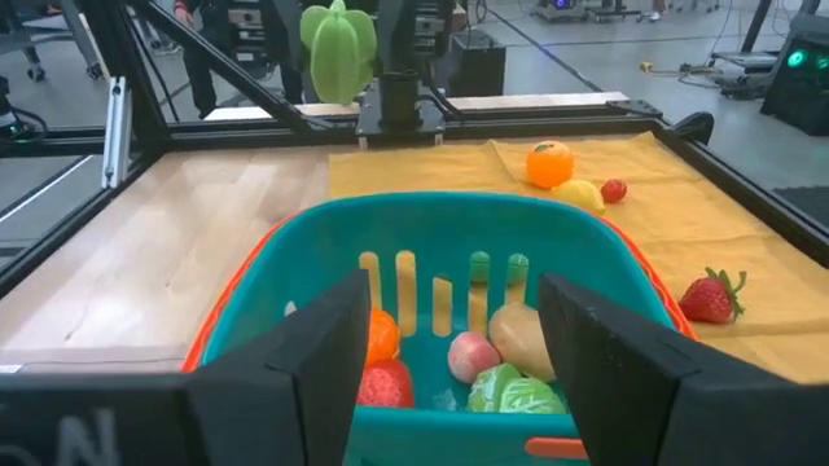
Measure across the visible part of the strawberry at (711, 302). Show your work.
Real size ~ 4.1 cm
Edges: (710, 322), (714, 270)
Size in the image = sqrt((714 - 710)**2 + (322 - 270)**2) = 52 px
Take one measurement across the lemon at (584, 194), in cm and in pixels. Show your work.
Real size ~ 4.5 cm
Edges: (559, 185), (604, 202)
Size in the image = sqrt((604 - 559)**2 + (202 - 185)**2) = 48 px
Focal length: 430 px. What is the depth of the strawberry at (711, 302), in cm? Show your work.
Depth = focal length * real size / size in the image = 430 * 4.1 / 52 = 33.9 cm
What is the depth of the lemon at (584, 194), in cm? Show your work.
Depth = focal length * real size / size in the image = 430 * 4.5 / 48 = 40.3 cm
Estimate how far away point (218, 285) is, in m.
0.371
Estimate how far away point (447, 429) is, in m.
0.150
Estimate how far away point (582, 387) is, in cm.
8.6
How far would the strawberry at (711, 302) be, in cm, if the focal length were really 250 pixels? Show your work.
Depth = focal length * real size / size in the image = 250 * 4.1 / 52 = 19.7 cm
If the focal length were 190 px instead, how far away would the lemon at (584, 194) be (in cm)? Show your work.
Depth = focal length * real size / size in the image = 190 * 4.5 / 48 = 17.8 cm
